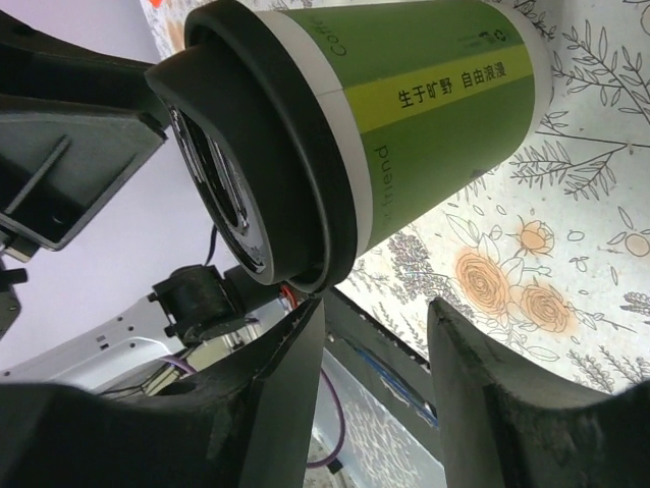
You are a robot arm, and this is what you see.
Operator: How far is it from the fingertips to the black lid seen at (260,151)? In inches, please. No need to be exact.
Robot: Estimated at 3 inches.
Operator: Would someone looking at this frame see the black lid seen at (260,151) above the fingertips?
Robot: Yes.
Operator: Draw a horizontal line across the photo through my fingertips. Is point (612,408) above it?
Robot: No.
